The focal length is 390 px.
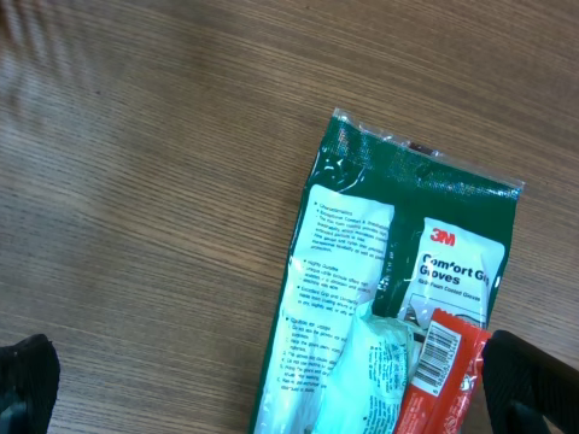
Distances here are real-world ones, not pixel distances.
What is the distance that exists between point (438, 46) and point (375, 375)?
0.712 ft

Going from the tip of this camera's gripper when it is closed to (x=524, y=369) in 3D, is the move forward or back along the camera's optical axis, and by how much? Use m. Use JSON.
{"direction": "back", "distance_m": 0.019}

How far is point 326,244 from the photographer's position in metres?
0.223

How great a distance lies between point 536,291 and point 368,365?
0.147 metres

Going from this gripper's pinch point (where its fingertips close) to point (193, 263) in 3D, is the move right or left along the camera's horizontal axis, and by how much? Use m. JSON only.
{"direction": "left", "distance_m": 0.052}

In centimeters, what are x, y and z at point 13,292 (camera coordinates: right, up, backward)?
(-14.8, -4.0, -20.5)

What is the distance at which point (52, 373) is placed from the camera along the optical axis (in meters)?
0.086

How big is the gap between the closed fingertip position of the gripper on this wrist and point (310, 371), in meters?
0.127

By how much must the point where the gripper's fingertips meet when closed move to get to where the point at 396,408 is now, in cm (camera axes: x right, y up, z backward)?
(5.3, -5.6, -8.9)

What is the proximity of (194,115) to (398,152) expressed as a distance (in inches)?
4.97

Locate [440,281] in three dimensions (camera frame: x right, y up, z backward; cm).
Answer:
(8.9, -3.8, -23.3)

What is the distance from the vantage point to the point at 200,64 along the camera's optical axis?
9.34 inches

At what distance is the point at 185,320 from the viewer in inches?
8.63

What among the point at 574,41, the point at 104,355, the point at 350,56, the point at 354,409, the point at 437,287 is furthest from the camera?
the point at 574,41

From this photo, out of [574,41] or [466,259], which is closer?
[466,259]

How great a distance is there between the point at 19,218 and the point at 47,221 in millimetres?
14

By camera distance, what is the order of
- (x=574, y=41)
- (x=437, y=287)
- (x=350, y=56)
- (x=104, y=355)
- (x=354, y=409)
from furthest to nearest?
(x=574, y=41)
(x=350, y=56)
(x=437, y=287)
(x=104, y=355)
(x=354, y=409)

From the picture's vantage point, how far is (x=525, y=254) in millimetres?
263

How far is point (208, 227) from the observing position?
0.227m

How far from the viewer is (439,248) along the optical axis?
234 millimetres

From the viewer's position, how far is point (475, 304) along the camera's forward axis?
0.772 ft

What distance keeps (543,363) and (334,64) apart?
8.64 inches

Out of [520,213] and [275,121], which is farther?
[520,213]

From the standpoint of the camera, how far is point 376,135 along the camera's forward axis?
0.246 meters

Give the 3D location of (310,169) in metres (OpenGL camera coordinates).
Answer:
(0.013, 0.029, -0.243)

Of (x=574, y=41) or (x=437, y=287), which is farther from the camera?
(x=574, y=41)

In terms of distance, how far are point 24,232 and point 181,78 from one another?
12.4 centimetres
